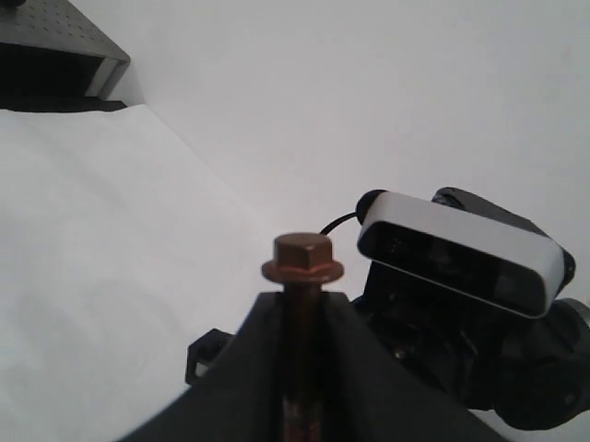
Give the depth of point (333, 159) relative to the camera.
Close to 700 mm.

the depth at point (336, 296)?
Somewhere near 112 mm.

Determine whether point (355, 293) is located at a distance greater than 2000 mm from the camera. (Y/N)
N

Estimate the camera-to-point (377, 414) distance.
Depth: 65 mm.

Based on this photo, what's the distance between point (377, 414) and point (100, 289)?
Approximately 381 mm.

